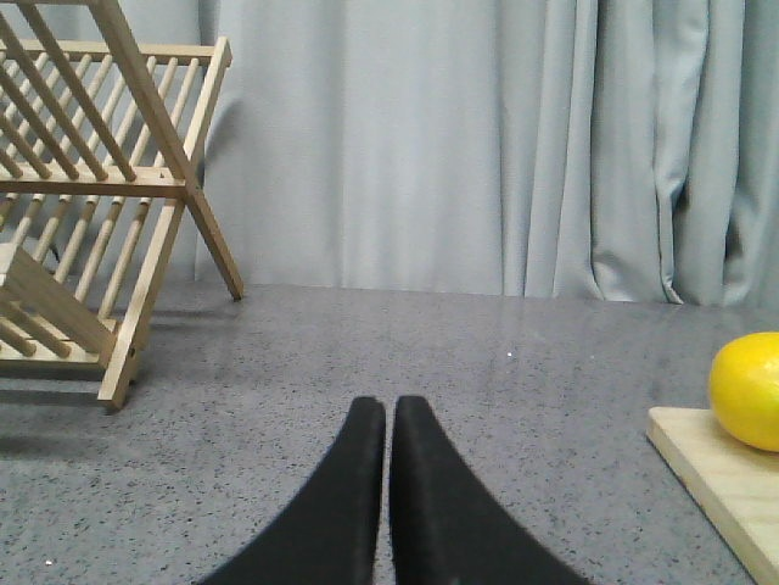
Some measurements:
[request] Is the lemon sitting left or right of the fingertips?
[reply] right
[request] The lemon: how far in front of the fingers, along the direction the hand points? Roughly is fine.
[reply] ~0.17 m
